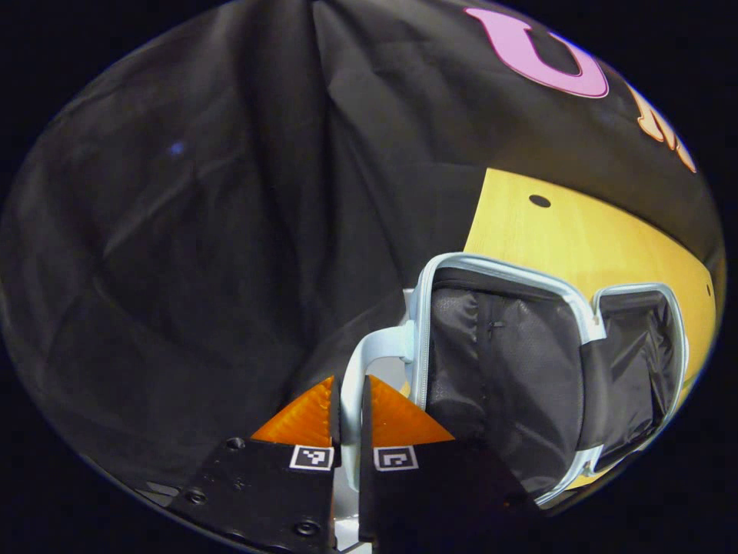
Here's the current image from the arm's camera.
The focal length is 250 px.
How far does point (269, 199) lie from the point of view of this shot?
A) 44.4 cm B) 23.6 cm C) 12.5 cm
A
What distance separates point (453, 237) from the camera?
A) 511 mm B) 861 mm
B
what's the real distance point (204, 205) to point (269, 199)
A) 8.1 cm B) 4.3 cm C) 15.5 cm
C
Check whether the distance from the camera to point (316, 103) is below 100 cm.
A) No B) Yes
B
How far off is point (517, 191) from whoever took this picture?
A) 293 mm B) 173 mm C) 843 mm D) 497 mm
D
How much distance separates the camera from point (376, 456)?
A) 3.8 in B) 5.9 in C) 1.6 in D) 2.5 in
D
